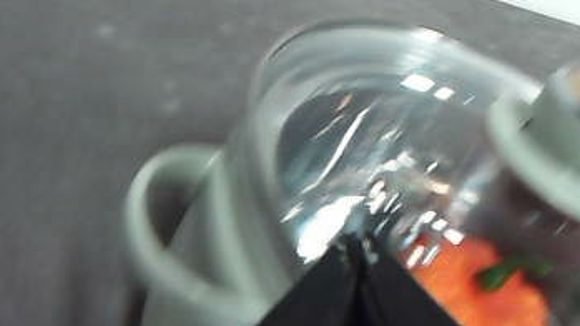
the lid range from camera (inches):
12.0
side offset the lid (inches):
right by 2.2
